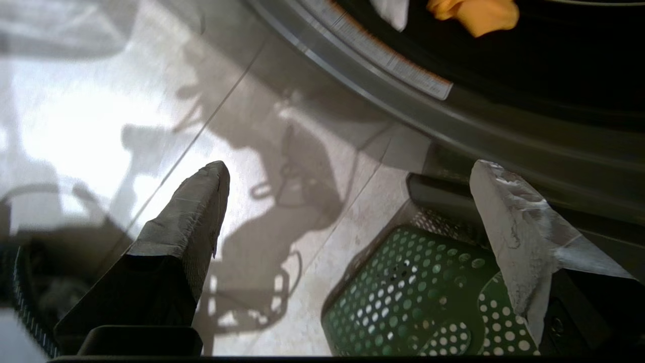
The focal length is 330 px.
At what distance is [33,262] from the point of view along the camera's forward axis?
1.659ft

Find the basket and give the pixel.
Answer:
[418, 292]

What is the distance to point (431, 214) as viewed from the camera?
2.509ft

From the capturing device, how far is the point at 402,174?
2.458ft

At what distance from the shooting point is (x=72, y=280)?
54.8 cm
